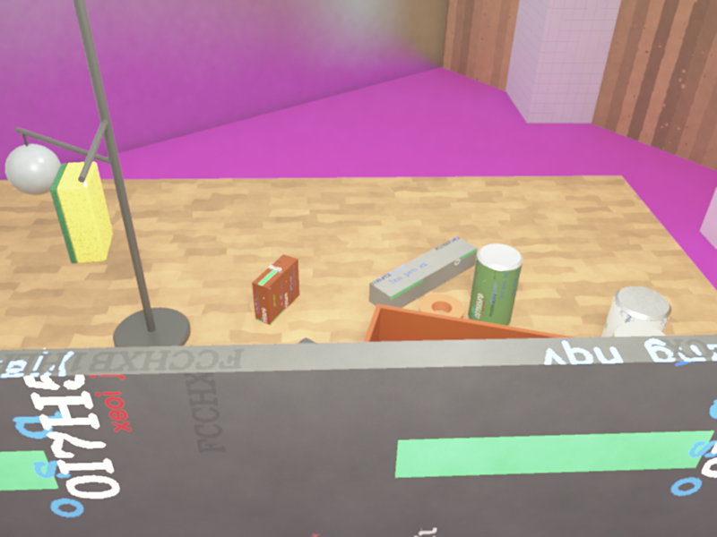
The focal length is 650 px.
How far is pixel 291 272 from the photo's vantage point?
100.2 centimetres

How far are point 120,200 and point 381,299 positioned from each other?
0.412 meters

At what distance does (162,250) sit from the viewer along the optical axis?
1.150m

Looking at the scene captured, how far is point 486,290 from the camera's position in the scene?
94.4 centimetres

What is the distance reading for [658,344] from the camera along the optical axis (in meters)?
0.346

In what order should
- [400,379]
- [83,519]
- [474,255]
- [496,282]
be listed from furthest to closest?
[474,255]
[496,282]
[83,519]
[400,379]

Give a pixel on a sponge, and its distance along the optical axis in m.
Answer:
(82,213), 0.659 m

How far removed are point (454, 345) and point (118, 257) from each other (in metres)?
0.919

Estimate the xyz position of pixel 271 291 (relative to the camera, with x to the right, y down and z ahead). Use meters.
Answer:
(-0.130, 0.034, 0.959)

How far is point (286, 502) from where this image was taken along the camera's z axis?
38.9 cm

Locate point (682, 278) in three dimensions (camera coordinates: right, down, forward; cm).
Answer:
(55.7, 1.8, 110.9)

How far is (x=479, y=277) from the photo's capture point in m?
0.943

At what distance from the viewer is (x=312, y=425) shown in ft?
1.147

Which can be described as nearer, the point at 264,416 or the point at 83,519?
the point at 264,416

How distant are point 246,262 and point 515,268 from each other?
467 millimetres

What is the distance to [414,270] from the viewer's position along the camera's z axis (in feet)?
3.435

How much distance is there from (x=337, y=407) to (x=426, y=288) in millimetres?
721

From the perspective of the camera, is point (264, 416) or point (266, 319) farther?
point (266, 319)

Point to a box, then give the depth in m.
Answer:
(423, 274), 1.039 m

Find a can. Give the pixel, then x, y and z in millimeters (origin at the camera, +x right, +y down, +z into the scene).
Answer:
(495, 284), at (197, 23, 932)
